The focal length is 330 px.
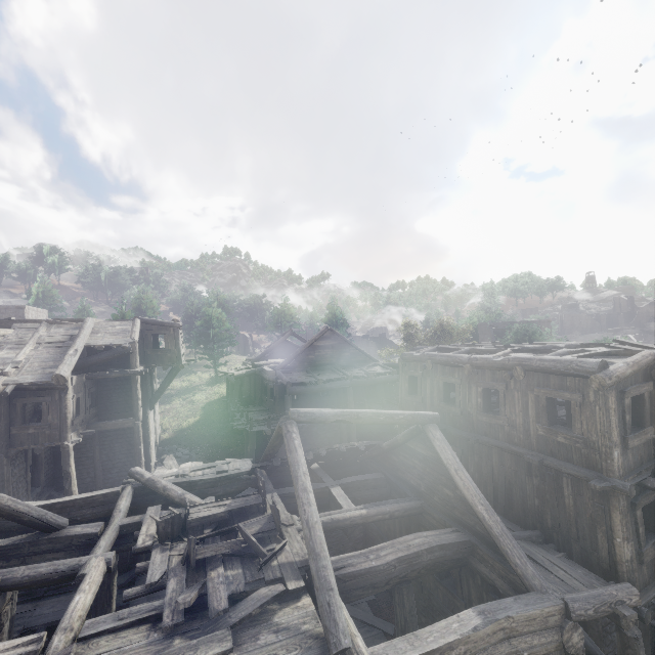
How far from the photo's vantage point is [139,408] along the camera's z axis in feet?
60.4

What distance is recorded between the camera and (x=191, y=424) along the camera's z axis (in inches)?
1092

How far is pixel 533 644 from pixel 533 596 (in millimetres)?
791

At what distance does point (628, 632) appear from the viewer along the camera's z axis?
7.42 m

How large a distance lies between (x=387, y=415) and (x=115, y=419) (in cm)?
1753

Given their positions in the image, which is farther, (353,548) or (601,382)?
(353,548)

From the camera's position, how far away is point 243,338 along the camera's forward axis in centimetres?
6719

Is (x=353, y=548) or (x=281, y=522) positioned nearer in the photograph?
(x=281, y=522)

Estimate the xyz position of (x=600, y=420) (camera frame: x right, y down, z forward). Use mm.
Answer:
(7066, 2399, 8484)

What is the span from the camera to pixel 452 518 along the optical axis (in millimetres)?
9570

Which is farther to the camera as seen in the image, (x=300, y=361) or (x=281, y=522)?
(x=300, y=361)

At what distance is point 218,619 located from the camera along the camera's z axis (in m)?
6.34

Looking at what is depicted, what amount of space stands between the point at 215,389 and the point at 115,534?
1125 inches

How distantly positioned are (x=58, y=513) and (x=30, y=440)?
552 centimetres

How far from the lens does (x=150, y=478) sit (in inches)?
466

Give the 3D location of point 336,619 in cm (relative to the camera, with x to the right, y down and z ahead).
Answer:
(16, 525, 588)

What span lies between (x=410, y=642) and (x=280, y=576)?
2.92 meters

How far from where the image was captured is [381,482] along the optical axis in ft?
41.2

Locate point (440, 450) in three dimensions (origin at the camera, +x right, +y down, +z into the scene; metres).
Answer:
(3.50, 3.82, 10.15)

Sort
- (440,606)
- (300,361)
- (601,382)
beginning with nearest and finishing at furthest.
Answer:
(601,382)
(440,606)
(300,361)

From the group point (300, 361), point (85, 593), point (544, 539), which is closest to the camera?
point (85, 593)

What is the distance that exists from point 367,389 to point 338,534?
1552 centimetres

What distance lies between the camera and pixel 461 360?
1295cm
